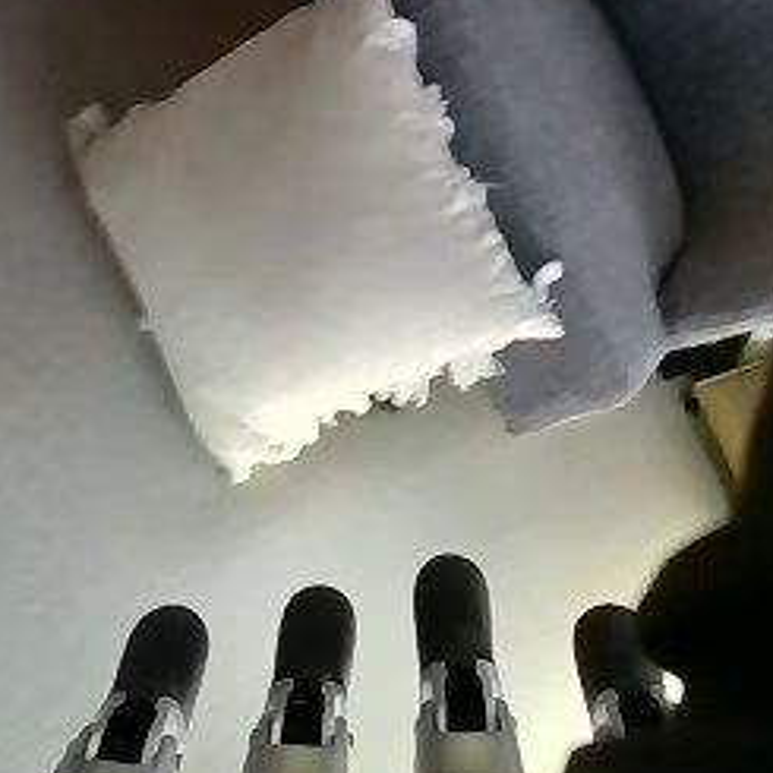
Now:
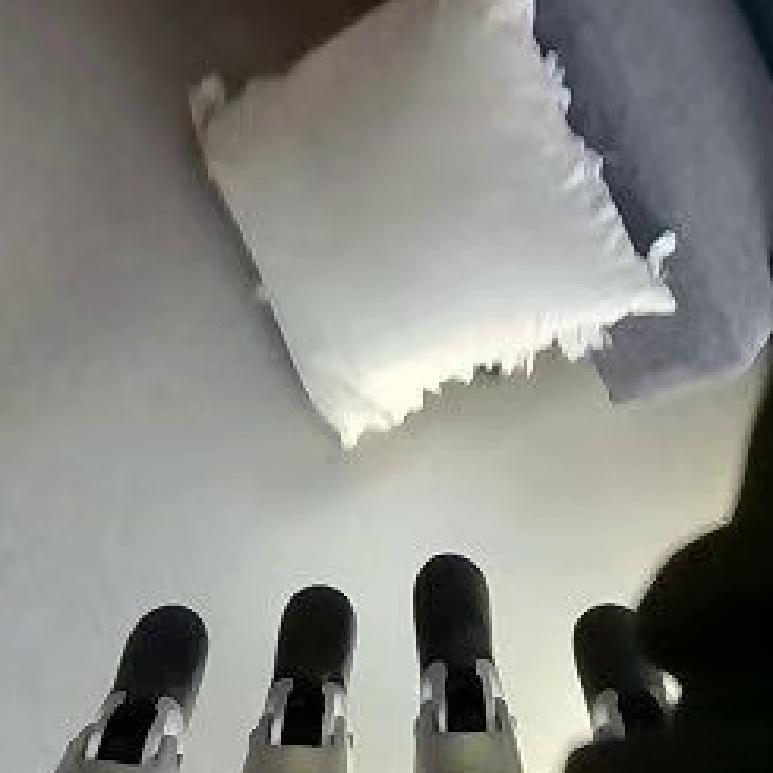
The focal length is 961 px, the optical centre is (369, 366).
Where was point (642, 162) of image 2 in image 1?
[525, 191]
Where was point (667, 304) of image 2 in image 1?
[554, 330]
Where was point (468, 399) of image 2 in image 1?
[364, 429]
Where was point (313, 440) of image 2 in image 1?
[200, 474]
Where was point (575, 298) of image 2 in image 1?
[464, 325]
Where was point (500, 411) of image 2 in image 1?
[397, 441]
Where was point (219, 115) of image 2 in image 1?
[98, 142]
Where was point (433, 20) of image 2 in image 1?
[312, 46]
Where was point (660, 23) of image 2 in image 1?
[542, 58]
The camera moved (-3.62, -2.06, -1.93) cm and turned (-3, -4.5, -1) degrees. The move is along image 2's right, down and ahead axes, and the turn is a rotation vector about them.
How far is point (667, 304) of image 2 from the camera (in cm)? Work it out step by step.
Same point in image 1: (554, 330)
Lens distortion: small
Corrected for the turn = (554, 330) rotated by (3, 4.5, 1) degrees = (635, 282)
Parallax in x = 635 - 667 = -32 px
Pixels from centre = 635 - 369 = 266 px
Depth = (focal length · move right - pixels from centre · move ahead) / parallax = (961 · (-3.62) - 266 · (-1.93)) / (-32) = (-3478.82 - (-513.38)) / (-32) = -2965.44 / (-32) = 92.7 cm
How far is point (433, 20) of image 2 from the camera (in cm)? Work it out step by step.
Same point in image 1: (312, 46)
Lens distortion: small
Corrected for the turn = (312, 46) rotated by (3, 4.5, 1) degrees = (393, -11)
Parallax in x = 393 - 433 = -40 px
Pixels from centre = 393 - 369 = 24 px
Depth = (focal length · move right - pixels from centre · move ahead) / parallax = (961 · (-3.62) - 24 · (-1.93)) / (-40) = (-3478.82 - (-46.32)) / (-40) = -3432.5 / (-40) = 85.8 cm
